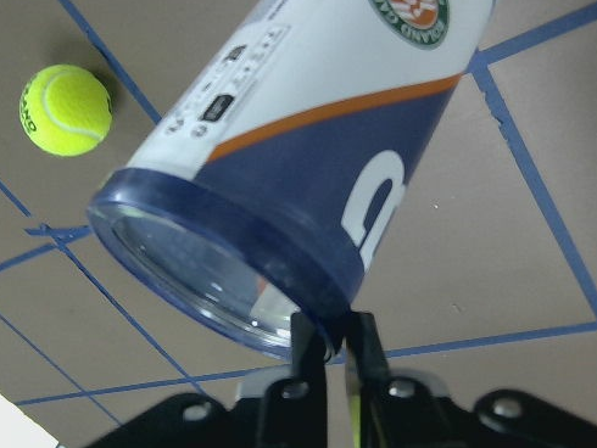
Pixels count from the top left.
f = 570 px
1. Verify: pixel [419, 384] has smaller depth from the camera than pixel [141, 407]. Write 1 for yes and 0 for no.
1
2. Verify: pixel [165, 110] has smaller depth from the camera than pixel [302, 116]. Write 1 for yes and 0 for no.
0
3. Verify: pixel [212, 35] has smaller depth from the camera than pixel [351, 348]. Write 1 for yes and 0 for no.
0
